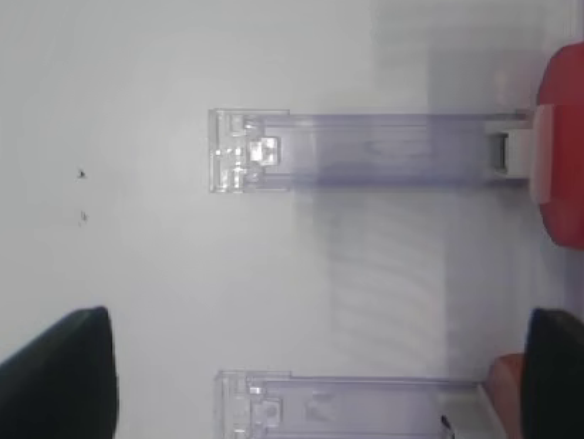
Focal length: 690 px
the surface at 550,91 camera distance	10.7 inches
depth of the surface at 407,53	12.3 inches
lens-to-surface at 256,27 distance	12.4 inches
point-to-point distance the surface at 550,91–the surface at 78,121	8.2 inches
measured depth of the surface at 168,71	12.6 inches
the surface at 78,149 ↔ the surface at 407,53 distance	6.3 inches
